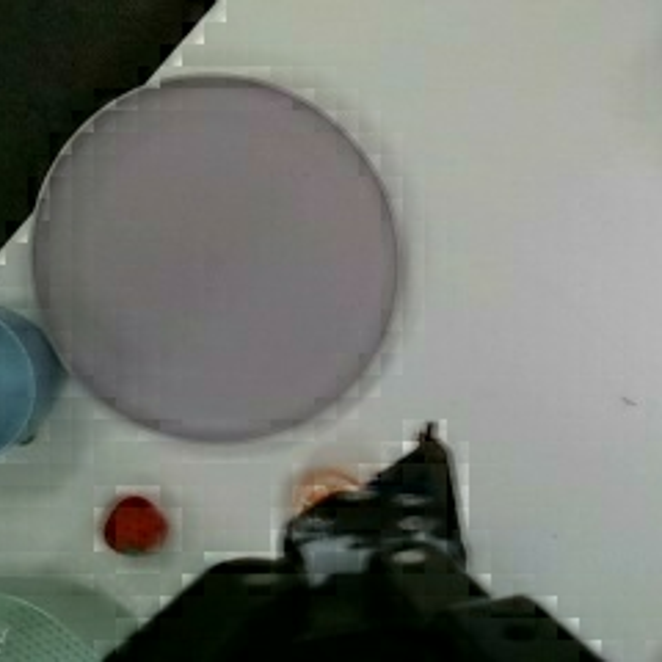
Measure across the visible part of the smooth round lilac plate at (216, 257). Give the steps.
Actual span ≈ 23.0 cm
Edges: (206, 79), (227, 439)
Span in the image = √((227 - 206)² + (439 - 79)²) = 361 px
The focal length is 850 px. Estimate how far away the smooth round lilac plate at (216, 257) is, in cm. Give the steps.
Depth = focal length × actual span / span in the image = 850 × 23.0 / 361 = 54.2 cm
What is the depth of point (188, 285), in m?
0.542
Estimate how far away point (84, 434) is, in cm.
54.2
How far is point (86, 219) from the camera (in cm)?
53.8
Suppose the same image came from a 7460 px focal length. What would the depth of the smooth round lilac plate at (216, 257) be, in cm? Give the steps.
Depth = focal length × actual span / span in the image = 7460 × 23.0 / 361 = 475.3 cm
